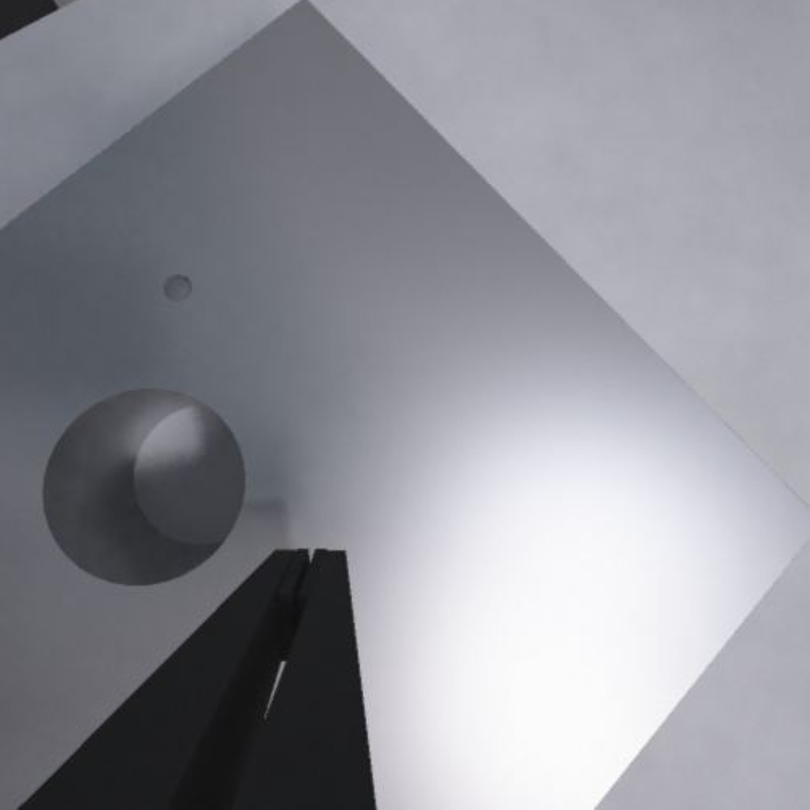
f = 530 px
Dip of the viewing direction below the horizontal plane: 83 deg
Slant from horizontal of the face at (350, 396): 0 deg
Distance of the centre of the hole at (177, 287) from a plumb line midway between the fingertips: 7.3cm
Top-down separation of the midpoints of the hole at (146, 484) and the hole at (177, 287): 4.8cm
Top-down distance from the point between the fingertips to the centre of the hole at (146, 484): 4.4cm
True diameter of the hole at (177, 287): 0.7cm
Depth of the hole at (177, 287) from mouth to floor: 0.4cm
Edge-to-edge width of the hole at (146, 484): 4.6cm
